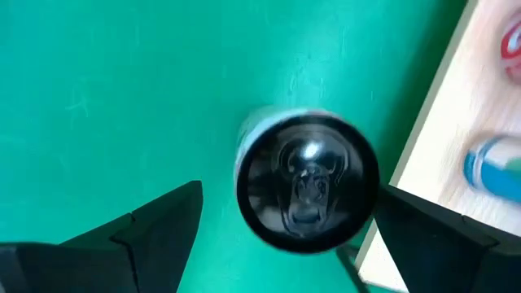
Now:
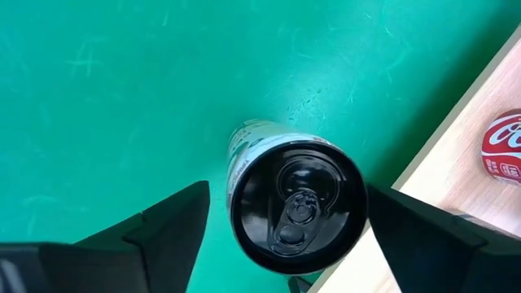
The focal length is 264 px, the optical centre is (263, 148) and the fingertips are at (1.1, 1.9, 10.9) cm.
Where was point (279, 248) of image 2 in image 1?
[295, 229]
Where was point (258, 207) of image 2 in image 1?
[265, 192]
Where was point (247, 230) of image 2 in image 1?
[259, 216]
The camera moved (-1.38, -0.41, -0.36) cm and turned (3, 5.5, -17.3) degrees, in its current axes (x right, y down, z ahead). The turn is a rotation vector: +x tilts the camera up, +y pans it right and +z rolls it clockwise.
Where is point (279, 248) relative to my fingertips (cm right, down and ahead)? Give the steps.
Same point in image 1: (295, 229)
Lens distortion: small
Corrected for the turn = (295, 229) rotated by (-3, -5.5, 17.3) degrees = (242, 246)
Shift in x = 242 - 279 = -37 px
Pixels from centre = 242 - 263 = -21 px
Depth = (focal length · move right - pixels from centre · move ahead) / shift = (264 · (-1.38) - (-21) · (-0.36)) / (-37) = (-364.32 - 7.56) / (-37) = -371.88 / (-37) = 10.1 cm
Right of the camera = (x - centre x) · depth / focal length = (279 - 263) · 10.1 / 264 = 0.6 cm
Down from the camera = (y - centre y) · depth / focal length = (248 - 148) · 10.1 / 264 = 3.8 cm
From the fingertips = (right, down, depth) - fingertips = (0.6, 3.8, 10.1) - (1.1, 1.9, 10.9) = (-0.5, 1.9, -0.8) cm
Between the fingers? maybe
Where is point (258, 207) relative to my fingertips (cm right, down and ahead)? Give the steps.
Same point in image 1: (265, 192)
Lens distortion: small
Corrected for the turn = (265, 192) rotated by (-3, -5.5, 17.3) degrees = (224, 201)
Shift in x = 224 - 258 = -34 px
Pixels from centre = 224 - 263 = -39 px
Depth = (focal length · move right - pixels from centre · move ahead) / shift = (264 · (-1.38) - (-39) · (-0.36)) / (-34) = (-364.32 - 14.04) / (-34) = -378.36 / (-34) = 11.1 cm
Right of the camera = (x - centre x) · depth / focal length = (258 - 263) · 11.1 / 264 = -0.2 cm
Down from the camera = (y - centre y) · depth / focal length = (207 - 148) · 11.1 / 264 = 2.5 cm
From the fingertips = (right, down, depth) - fingertips = (-0.2, 2.5, 11.1) - (1.1, 1.9, 10.9) = (-1.3, 0.6, 0.2) cm
Between the fingers? yes
